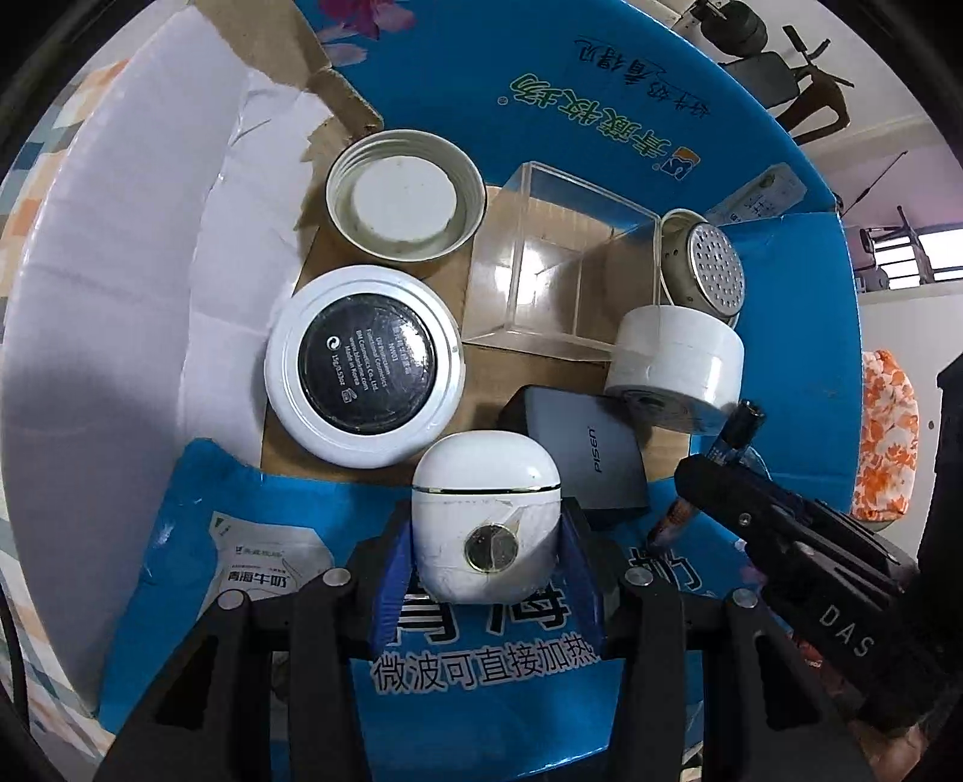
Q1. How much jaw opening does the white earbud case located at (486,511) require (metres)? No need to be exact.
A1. Something like 0.04 metres.

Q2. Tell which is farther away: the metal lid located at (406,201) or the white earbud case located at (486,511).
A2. It's the metal lid.

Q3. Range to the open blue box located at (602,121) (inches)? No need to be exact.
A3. The depth is 5 inches.

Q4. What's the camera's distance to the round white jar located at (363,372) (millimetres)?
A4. It's roughly 122 millimetres from the lens.

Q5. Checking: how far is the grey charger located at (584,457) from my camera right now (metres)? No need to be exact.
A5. I'd say 0.14 metres.

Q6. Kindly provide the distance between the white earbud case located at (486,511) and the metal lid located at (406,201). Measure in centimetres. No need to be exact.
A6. Estimated: 12 centimetres.

